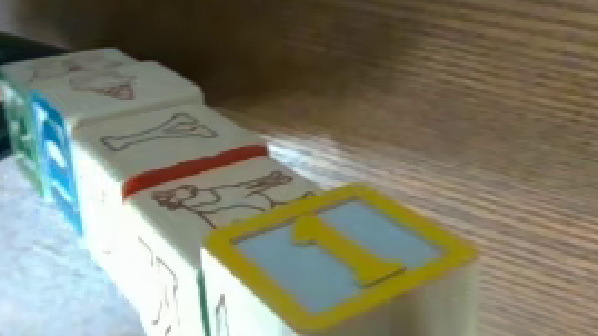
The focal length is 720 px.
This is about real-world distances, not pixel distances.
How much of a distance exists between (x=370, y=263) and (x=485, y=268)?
7.4 cm

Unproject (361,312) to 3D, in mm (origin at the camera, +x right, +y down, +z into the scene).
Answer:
(8, 18, 92)

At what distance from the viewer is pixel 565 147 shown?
5.60 inches

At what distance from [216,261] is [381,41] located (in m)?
0.08

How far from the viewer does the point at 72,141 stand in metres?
0.15

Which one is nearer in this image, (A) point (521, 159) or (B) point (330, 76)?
(A) point (521, 159)

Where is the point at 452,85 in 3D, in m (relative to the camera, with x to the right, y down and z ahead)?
(0.034, -0.018, 0.153)

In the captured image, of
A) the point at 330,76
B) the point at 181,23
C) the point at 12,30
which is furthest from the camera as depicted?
the point at 12,30

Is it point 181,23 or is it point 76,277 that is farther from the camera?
point 76,277

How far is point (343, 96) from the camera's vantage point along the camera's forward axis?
0.17 m

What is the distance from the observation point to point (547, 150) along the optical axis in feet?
0.47

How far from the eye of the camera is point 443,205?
16.6 cm

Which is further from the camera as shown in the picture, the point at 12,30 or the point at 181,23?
the point at 12,30

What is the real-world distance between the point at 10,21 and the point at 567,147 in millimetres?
181

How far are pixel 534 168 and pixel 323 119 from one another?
0.06 meters

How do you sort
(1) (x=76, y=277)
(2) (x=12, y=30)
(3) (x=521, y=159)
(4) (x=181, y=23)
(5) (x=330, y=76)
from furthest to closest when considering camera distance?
(1) (x=76, y=277)
(2) (x=12, y=30)
(4) (x=181, y=23)
(5) (x=330, y=76)
(3) (x=521, y=159)

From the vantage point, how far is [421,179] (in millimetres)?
167

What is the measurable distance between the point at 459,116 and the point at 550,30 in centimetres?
2.9

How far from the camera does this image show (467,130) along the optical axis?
0.15m

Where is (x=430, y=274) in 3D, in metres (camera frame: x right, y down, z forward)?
(0.018, 0.014, 0.097)

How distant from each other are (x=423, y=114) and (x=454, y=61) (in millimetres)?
15

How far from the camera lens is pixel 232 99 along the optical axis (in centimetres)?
19.5

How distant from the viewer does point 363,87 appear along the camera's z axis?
0.17 m
